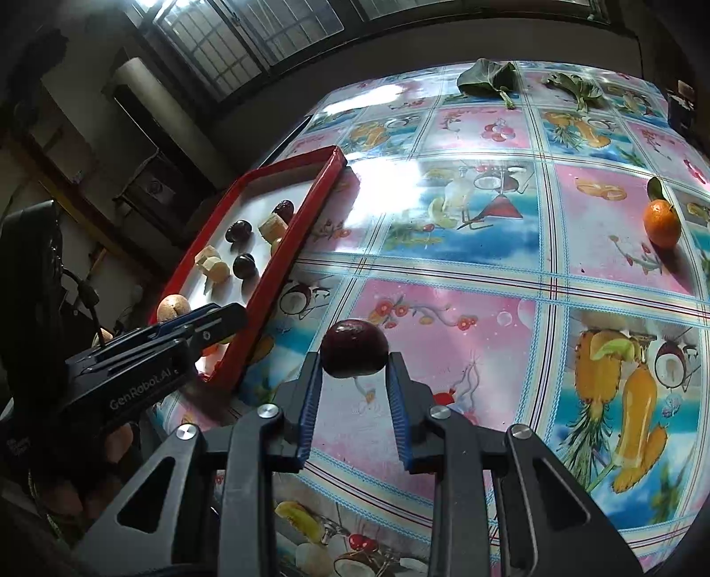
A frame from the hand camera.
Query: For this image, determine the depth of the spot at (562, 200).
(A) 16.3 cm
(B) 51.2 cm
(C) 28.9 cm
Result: (A) 16.3 cm
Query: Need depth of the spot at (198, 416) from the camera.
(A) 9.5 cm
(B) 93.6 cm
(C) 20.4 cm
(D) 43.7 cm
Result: (C) 20.4 cm
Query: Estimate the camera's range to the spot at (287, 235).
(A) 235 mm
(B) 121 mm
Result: (A) 235 mm
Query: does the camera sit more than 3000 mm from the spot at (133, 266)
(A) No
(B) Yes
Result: (A) No
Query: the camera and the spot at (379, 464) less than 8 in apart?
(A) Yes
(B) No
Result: (A) Yes
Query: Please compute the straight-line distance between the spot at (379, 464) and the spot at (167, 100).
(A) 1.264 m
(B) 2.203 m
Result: (B) 2.203 m
